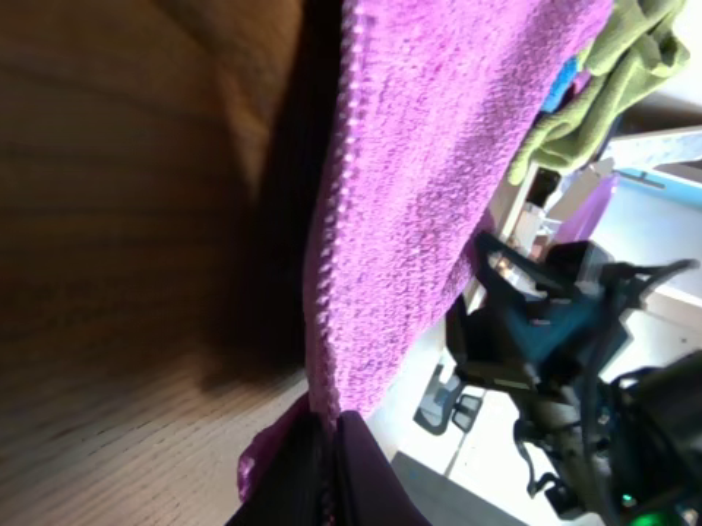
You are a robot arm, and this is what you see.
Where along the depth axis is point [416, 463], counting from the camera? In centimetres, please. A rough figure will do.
About 341 centimetres

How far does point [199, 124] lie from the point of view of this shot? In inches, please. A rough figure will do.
About 3 inches

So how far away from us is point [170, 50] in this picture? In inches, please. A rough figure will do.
About 2 inches

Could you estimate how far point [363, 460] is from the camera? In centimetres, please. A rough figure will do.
About 7 centimetres

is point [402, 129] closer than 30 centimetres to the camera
Yes

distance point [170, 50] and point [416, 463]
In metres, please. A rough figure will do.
About 3.69 metres

